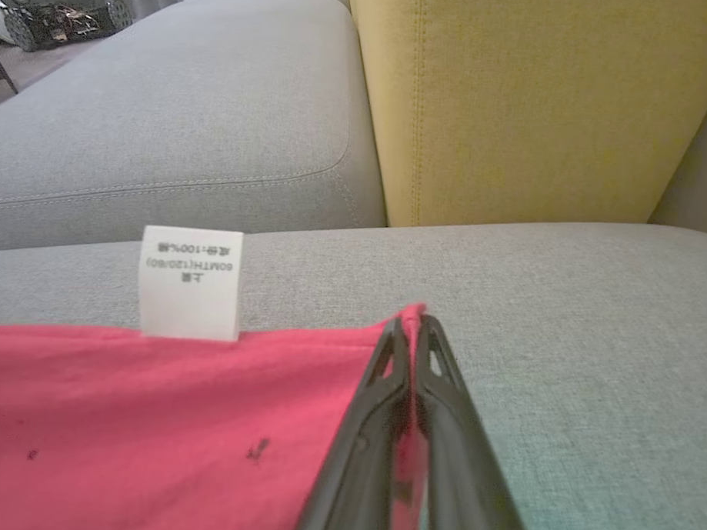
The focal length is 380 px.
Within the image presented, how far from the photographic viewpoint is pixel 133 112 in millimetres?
489

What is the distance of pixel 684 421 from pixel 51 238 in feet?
1.787

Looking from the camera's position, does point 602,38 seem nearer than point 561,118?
Yes

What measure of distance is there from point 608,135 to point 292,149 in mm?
319

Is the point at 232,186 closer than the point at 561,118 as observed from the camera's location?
No

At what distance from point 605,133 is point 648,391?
0.856 ft

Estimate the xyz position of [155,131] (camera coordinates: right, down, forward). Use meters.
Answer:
(-0.216, -0.146, 0.460)

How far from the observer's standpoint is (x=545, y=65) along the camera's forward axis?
0.286 meters

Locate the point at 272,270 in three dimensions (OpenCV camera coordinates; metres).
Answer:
(-0.048, 0.004, 0.241)

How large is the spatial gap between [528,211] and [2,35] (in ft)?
11.336

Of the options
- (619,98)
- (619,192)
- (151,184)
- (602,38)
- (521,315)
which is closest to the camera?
(521,315)

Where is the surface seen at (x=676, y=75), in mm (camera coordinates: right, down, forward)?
(266, -159, 286)

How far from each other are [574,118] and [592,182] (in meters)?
0.078

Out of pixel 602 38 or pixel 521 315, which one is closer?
pixel 521 315

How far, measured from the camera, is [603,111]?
1.007ft

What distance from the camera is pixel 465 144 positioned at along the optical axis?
1.101 ft

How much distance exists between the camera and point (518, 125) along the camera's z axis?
0.318 meters

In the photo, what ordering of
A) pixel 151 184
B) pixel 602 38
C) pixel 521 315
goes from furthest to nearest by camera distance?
pixel 151 184 > pixel 602 38 > pixel 521 315

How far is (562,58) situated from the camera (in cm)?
28.2

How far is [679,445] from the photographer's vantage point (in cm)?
13.0

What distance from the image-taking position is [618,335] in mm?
176

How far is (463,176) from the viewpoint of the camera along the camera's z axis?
356 mm

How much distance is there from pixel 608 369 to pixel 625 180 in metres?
0.280
